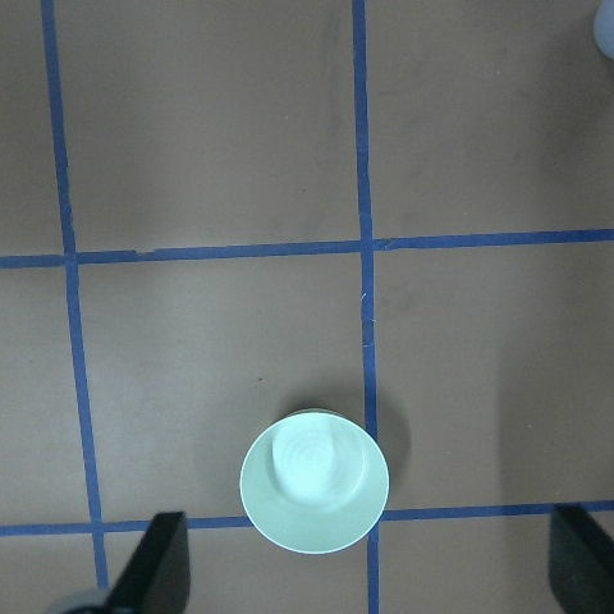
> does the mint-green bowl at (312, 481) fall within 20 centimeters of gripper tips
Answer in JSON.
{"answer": false}
